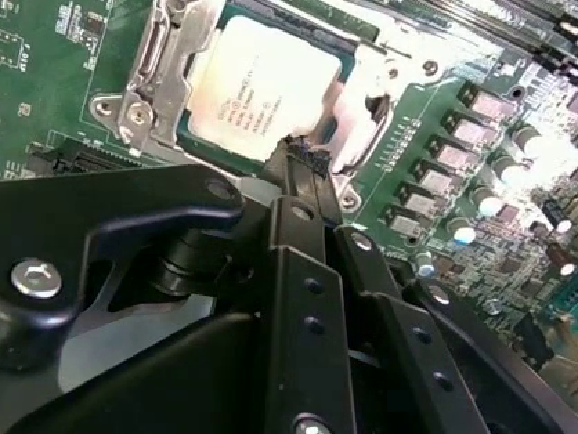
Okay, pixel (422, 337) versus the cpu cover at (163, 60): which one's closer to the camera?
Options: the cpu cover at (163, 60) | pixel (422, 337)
pixel (422, 337)
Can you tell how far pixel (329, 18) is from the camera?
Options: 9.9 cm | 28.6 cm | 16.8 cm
16.8 cm
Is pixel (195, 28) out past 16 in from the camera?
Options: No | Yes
No
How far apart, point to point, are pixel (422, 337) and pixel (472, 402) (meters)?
0.015 m
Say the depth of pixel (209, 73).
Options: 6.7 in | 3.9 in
6.7 in
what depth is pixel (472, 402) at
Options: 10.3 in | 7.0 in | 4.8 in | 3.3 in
3.3 in
